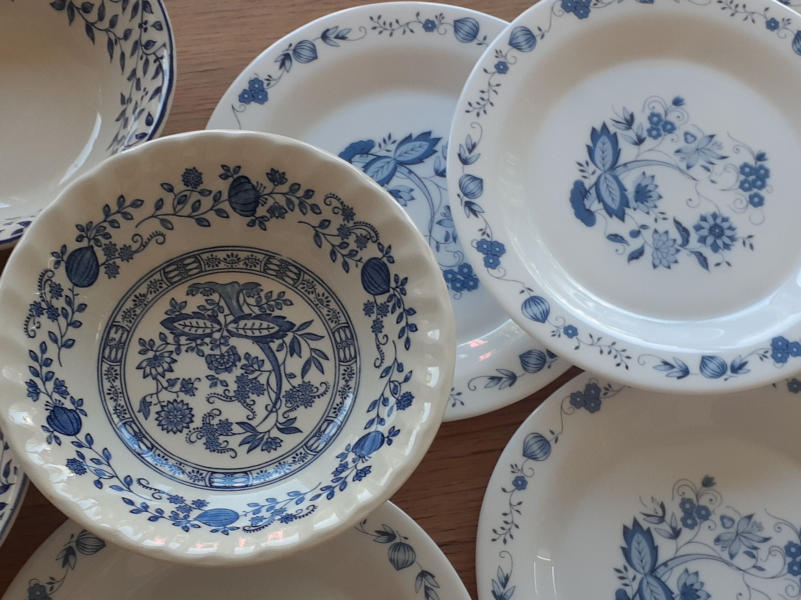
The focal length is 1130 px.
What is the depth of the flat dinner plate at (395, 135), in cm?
47.8
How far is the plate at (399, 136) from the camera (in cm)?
47.8
